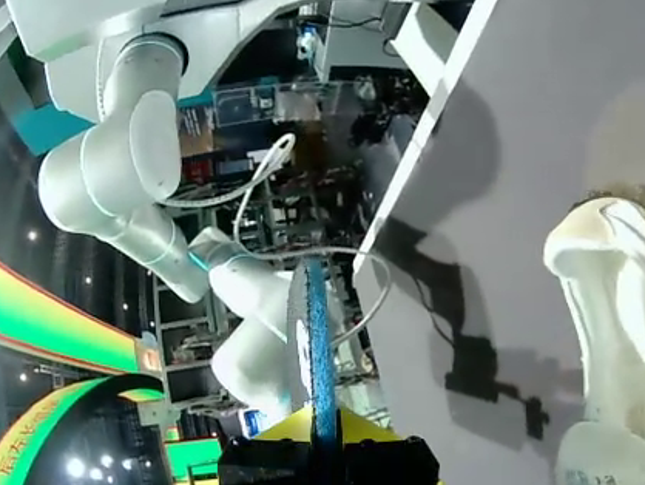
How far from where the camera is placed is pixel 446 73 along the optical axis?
0.401 metres

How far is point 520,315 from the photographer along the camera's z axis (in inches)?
12.59

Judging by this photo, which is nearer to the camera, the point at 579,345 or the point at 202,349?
the point at 579,345

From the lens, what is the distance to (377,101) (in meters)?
2.062

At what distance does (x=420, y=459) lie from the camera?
7.4 cm

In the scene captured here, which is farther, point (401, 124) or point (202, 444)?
point (202, 444)

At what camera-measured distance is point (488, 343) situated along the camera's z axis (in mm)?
384

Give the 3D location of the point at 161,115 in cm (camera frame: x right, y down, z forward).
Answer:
(-19.9, -16.3, 35.0)

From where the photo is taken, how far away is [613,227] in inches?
5.03

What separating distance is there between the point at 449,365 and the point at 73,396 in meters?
4.993

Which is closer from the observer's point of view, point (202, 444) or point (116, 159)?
point (116, 159)

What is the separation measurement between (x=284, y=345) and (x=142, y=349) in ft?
21.840

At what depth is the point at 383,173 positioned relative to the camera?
2.381 meters

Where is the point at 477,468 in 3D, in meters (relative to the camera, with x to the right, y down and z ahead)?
(0.255, 0.364, 0.397)

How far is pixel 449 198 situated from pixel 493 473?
42.9 centimetres

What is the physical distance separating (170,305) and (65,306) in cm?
346.7

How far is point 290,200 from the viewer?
2902mm

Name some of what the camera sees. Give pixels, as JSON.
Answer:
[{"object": "insole", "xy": [315, 359]}]
